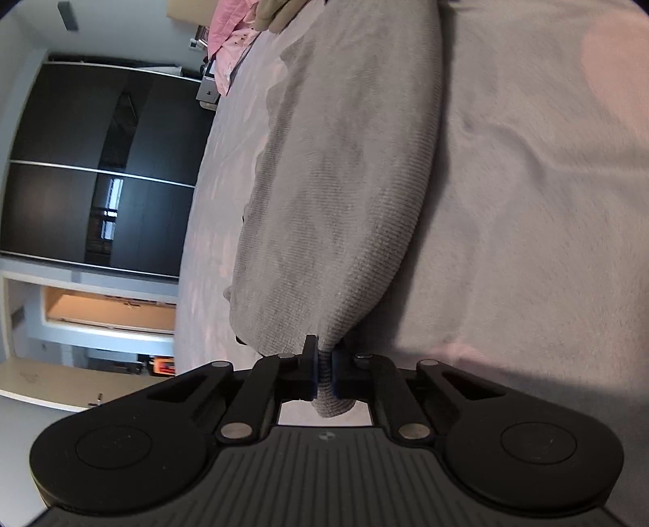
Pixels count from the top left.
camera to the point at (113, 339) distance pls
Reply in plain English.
Its depth is about 2.30 metres.

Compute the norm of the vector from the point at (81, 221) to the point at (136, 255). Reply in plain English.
Roughly 0.53 metres in a straight line.

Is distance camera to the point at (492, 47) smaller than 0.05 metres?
no

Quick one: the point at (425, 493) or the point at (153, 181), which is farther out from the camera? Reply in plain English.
The point at (153, 181), it's more distant.

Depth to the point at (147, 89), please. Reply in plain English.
That's 1.71 metres.

